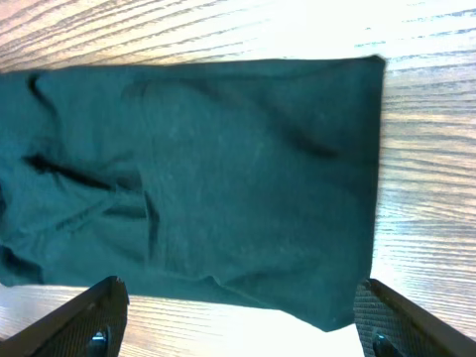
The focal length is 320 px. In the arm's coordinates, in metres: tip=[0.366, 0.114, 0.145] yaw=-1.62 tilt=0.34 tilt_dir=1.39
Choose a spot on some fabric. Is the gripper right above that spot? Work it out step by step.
Fabric: at (184, 173)
Going straight down, the gripper lands at: (310, 154)
Error right in the image ≈ -0.096 m
Error up in the image ≈ -0.025 m
Image right, in the arm's axes = (cos(yaw), sin(yaw)) = (cos(-1.62), sin(-1.62)) = (-0.049, -0.999)
Image up, in the arm's axes = (-sin(yaw), cos(yaw)) = (0.999, -0.049)
Move = error right × image right + error up × image up = -0.096 × (-0.049, -0.999) + (-0.025) × (0.999, -0.049) = (-0.020, 0.097) m
Goal = tip + move = (0.366, 0.114) + (-0.020, 0.097) = (0.346, 0.211) m
Distance to move = √((-0.020)² + 0.097²) = 0.099 m
Lined up (within 0.02 m)? 0.099 ≥ 0.02, so no
